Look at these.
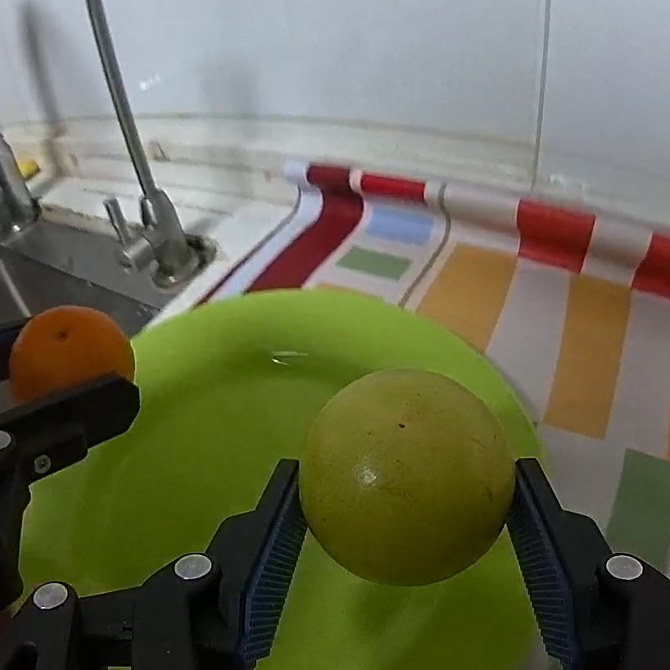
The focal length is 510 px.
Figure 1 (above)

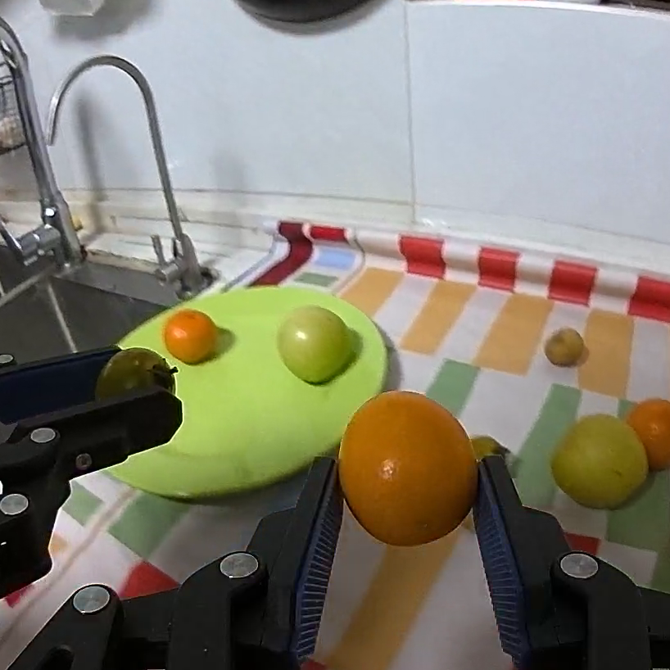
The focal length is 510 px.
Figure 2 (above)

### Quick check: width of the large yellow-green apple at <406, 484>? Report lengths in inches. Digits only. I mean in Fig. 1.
1.7

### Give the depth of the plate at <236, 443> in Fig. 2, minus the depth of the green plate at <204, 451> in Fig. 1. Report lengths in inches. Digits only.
3.7

